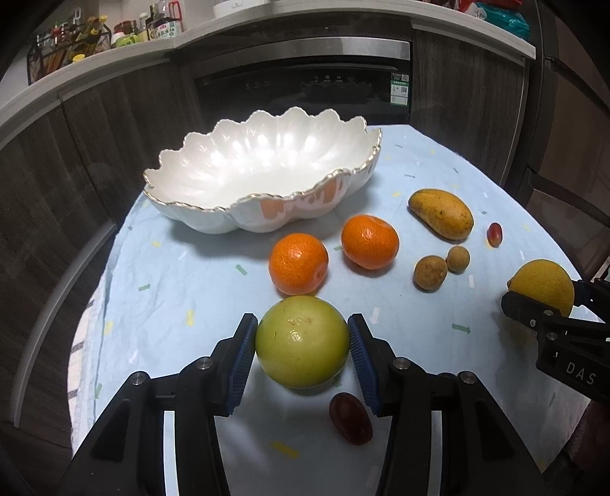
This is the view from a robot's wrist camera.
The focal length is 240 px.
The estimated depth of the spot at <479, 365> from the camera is 11.4 centimetres.
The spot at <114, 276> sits 19.8 centimetres from the camera.
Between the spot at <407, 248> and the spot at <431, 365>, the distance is 10.7 centimetres.
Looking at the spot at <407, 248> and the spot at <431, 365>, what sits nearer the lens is the spot at <431, 365>.
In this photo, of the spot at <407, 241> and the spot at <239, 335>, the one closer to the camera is the spot at <239, 335>.
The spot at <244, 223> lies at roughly 17.1 centimetres from the camera.
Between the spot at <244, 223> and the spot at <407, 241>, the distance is 14.5 centimetres.
